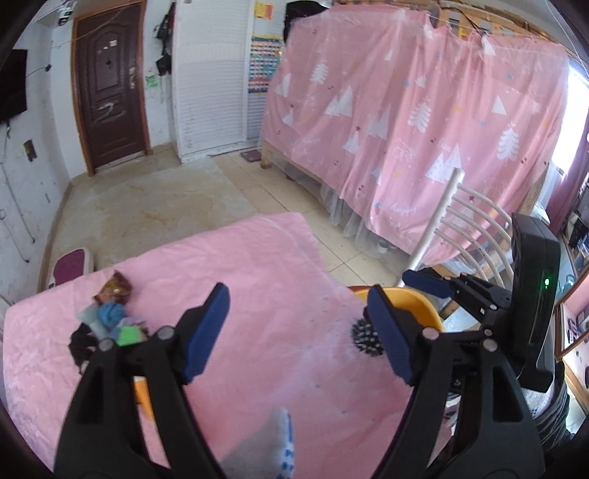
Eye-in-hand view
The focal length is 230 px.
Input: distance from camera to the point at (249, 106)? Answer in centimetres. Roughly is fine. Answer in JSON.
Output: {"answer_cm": 218}
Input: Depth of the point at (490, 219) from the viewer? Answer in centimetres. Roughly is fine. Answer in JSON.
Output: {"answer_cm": 39}
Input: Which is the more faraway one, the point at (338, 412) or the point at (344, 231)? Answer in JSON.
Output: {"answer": "point at (344, 231)"}
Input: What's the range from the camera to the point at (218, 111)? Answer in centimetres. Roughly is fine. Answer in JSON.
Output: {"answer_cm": 200}
